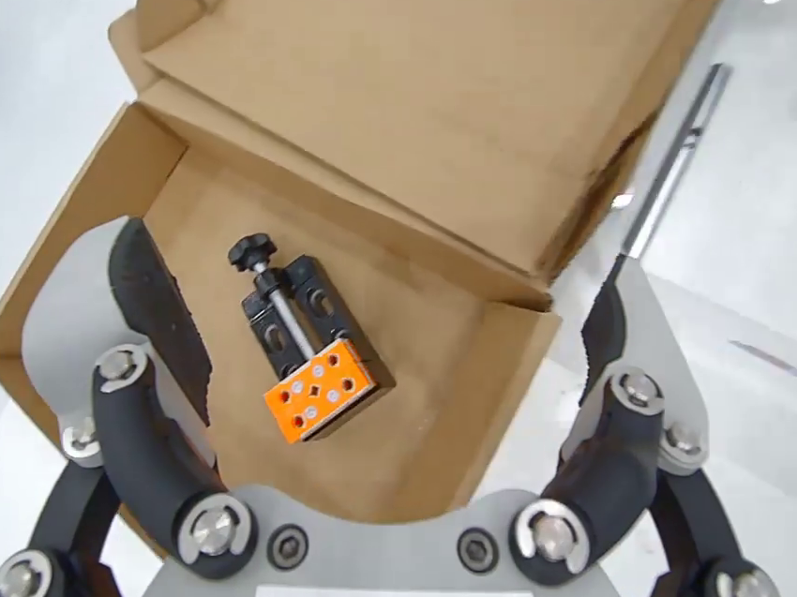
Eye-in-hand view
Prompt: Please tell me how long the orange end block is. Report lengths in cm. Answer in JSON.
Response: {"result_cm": 5.8}

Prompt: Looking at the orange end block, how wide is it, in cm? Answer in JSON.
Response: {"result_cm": 3.1}

